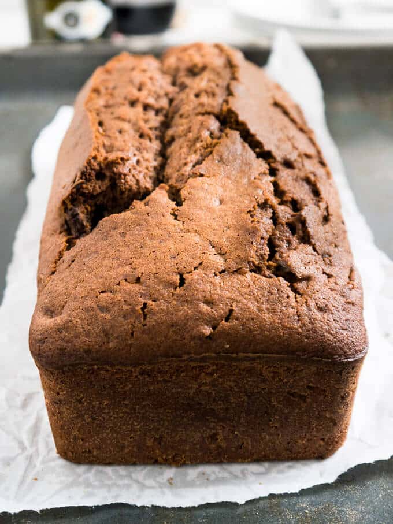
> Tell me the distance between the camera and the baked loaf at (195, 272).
Around 347mm.
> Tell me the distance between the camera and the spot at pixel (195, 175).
Around 387mm.
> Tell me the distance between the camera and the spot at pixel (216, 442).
Around 362mm.
